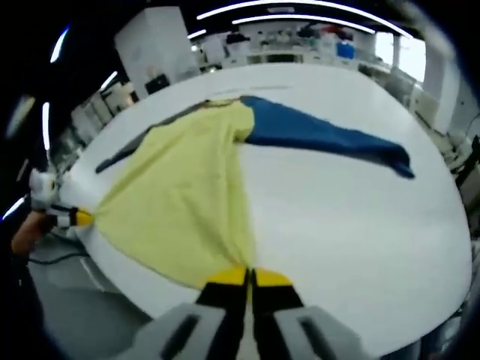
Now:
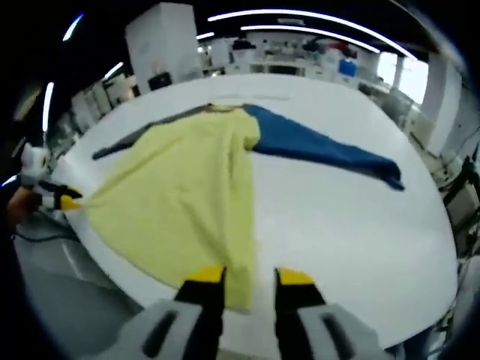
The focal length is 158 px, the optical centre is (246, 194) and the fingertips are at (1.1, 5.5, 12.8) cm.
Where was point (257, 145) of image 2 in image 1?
[253, 137]
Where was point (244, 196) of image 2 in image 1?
[242, 192]
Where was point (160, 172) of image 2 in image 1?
[162, 173]
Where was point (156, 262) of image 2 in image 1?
[163, 262]
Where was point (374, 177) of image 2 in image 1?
[381, 164]
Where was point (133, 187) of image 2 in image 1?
[137, 194]
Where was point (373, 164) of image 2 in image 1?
[378, 149]
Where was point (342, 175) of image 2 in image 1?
[345, 163]
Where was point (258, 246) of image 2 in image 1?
[255, 240]
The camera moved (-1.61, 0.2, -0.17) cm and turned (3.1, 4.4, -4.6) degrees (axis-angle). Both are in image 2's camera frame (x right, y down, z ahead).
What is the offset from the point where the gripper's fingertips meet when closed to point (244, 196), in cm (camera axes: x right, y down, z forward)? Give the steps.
Same point in image 1: (242, 192)
Lens distortion: small
Without the rotation = (242, 192) rotated by (-3.1, -4.4, 4.6) degrees = (230, 200)
Parallax in x = 230 − 244 = -14 px
Pixels from centre = 230 − 246 = -16 px
Depth = (focal length × move right − pixels from centre × move ahead) / parallax = (158 × (-1.61) − (-16) × (-0.17)) / (-14) = (-254.38 − 2.72) / (-14) = -257.1 / (-14) = 18.4 cm
Right of the camera = (x − centre x) × depth / focal length = (244 − 246) × 18.4 / 158 = -0.2 cm
Down from the camera = (y − centre y) × depth / focal length = (196 − 194) × 18.4 / 158 = 0.2 cm
From the fingertips = (right, down, depth) − fingertips = (-0.2, 0.2, 18.4) − (1.1, 5.5, 12.8) = (-1.3, -5.3, 5.6) cm
Is that point where the fingertips would close? no
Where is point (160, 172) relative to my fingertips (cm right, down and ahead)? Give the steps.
Same point in image 1: (162, 173)
Lens distortion: noticeable, but triangulation still works here
Without the rotation = (162, 173) rotated by (-3.1, -4.4, 4.6) degrees = (148, 173)
Parallax in x = 148 − 160 = -12 px
Pixels from centre = 148 − 246 = -98 px
Depth = (focal length × move right − pixels from centre × move ahead) / parallax = (158 × (-1.61) − (-98) × (-0.17)) / (-12) = (-254.38 − 16.66) / (-12) = -271.04 / (-12) = 22.6 cm
Right of the camera ≈ -13.8 cm
Down from the camera ≈ -3.5 cm
From the fingertips = (right, down, depth) − fingertips = (-13.8, -3.5, 22.6) − (1.1, 5.5, 12.8) = (-14.9, -9.0, 9.8) cm
Is that point where the fingertips would close? no
